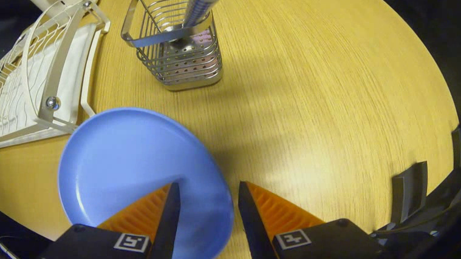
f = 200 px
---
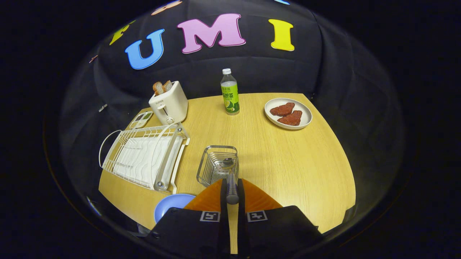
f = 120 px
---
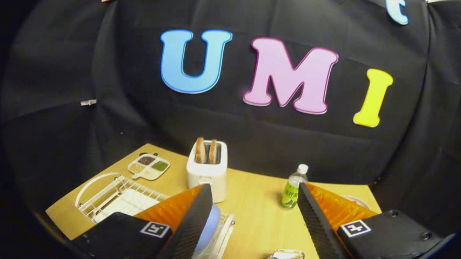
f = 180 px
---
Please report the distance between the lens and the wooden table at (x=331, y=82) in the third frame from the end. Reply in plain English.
The camera sees the wooden table at (x=331, y=82) in the third frame from the end at a depth of 0.187 meters.
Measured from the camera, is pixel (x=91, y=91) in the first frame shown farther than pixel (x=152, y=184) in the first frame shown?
Yes
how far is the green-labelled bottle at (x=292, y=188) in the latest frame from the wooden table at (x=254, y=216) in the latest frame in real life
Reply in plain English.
In the real scene, the wooden table at (x=254, y=216) in the latest frame and the green-labelled bottle at (x=292, y=188) in the latest frame are separated by 0.162 meters, point to point.
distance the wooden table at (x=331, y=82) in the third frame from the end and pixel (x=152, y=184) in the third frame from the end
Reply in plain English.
The segment joining the wooden table at (x=331, y=82) in the third frame from the end and pixel (x=152, y=184) in the third frame from the end has a length of 0.211 meters.
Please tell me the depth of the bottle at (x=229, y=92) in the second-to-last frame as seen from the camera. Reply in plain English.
The bottle at (x=229, y=92) in the second-to-last frame is at a depth of 0.399 meters.
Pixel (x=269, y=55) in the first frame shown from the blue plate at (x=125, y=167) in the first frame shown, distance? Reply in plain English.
Measured point to point, pixel (x=269, y=55) in the first frame shown and the blue plate at (x=125, y=167) in the first frame shown are 0.201 meters apart.
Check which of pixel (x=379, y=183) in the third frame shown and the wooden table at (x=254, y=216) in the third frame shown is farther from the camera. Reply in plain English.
Of pixel (x=379, y=183) in the third frame shown and the wooden table at (x=254, y=216) in the third frame shown, the more remote from the camera is pixel (x=379, y=183) in the third frame shown.
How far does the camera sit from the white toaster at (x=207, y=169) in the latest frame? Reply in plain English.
The distance between the camera and the white toaster at (x=207, y=169) in the latest frame comes out to 0.494 meters.
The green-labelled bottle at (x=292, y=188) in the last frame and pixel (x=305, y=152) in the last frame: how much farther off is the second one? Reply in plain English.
Behind the green-labelled bottle at (x=292, y=188) in the last frame, at a greater camera distance, sits pixel (x=305, y=152) in the last frame, by 0.263 meters.
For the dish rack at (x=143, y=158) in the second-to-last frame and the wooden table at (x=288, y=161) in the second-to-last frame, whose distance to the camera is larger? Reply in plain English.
For the dish rack at (x=143, y=158) in the second-to-last frame versus the wooden table at (x=288, y=161) in the second-to-last frame, the deeper object is the dish rack.
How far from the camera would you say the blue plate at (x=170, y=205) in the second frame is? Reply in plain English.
Relative to the camera, the blue plate at (x=170, y=205) in the second frame sits at a depth of 0.215 meters.
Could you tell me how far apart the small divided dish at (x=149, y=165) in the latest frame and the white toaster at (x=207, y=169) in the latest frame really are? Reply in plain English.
The segment joining the small divided dish at (x=149, y=165) in the latest frame and the white toaster at (x=207, y=169) in the latest frame has a length of 0.327 meters.
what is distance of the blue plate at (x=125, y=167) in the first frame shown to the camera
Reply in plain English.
From where the picture was taken, the blue plate at (x=125, y=167) in the first frame shown is about 0.166 meters away.
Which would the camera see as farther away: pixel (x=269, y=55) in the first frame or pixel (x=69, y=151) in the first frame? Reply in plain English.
From the camera's viewpoint, the farther of pixel (x=269, y=55) in the first frame and pixel (x=69, y=151) in the first frame is pixel (x=269, y=55) in the first frame.
